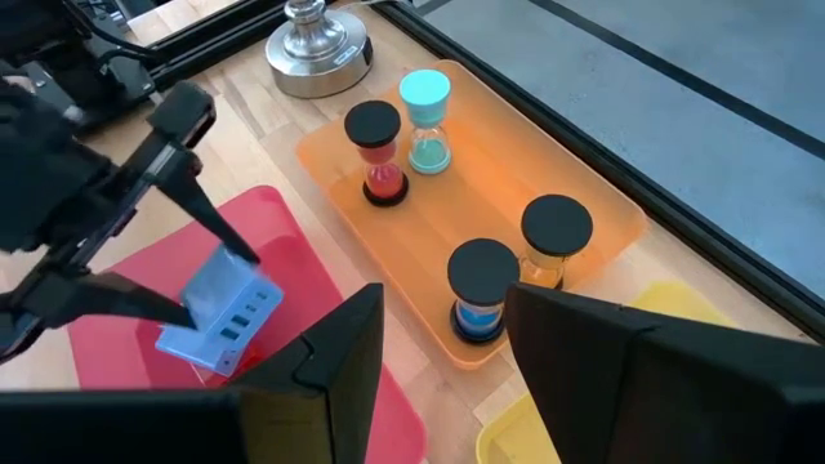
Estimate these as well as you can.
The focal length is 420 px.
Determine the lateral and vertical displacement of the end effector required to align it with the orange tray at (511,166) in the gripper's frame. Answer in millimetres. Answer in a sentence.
In the gripper's own frame, pointing the fingers straight at the orange tray at (511,166) calls for a shift of 92 mm to the right and 34 mm down.

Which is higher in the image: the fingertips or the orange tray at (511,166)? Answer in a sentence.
The orange tray at (511,166) is higher in the image.

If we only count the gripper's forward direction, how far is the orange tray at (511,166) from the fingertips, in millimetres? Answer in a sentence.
Only counting the approach direction, the orange tray is forward of the fingertip plane by 333 mm.

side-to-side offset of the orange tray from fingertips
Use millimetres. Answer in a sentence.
The side offset from the fingertips to the orange tray works out to 92 mm to the right.

